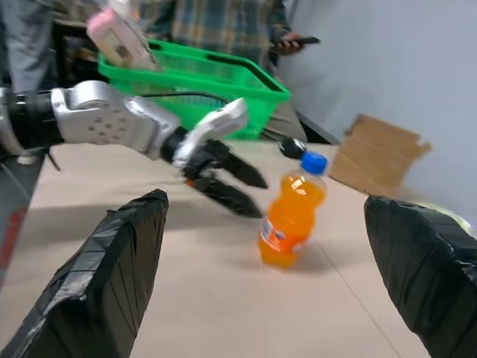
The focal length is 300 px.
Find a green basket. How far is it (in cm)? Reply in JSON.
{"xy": [227, 76], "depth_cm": 84.4}
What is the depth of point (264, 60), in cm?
96.4
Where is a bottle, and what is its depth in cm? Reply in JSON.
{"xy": [288, 223], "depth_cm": 34.1}
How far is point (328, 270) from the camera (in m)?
0.385
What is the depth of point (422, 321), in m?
0.071
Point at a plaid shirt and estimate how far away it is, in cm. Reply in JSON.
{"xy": [239, 27], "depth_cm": 93.4}
